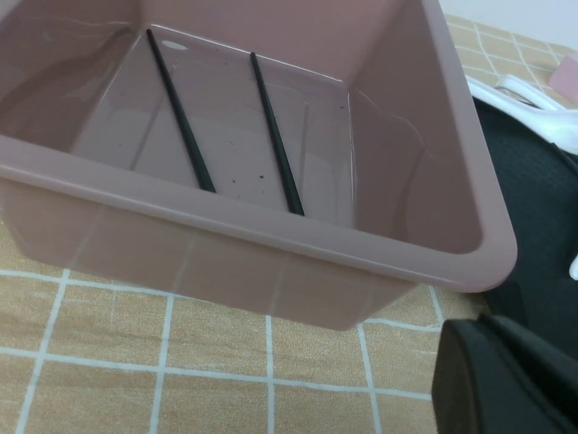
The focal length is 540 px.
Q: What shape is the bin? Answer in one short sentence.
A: It is roughly rectangular with rounded corners.
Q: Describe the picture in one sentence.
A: An open pinkish-brown bin holding two thin black sticks sits on a wood-look surface with white grid lines, with white and black items to its right.
Q: Who is nearer to the camera, the point at [29, 402] or the point at [377, 196]? Format: JSON
A: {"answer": "point at [29, 402]"}
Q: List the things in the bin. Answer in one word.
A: Sticks
Q: How far away does the point at [218, 148] sit from the point where this was shot, in centimeters? Format: JSON
A: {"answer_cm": 34}
Q: Out of the box at pixel [214, 216] and the point at [464, 146], which one is the farther away? Format: JSON
A: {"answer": "point at [464, 146]"}
Q: need distance the box at pixel [214, 216] to the point at [218, 148]
Report lengths in centimeters. Format: JSON
A: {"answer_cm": 17}
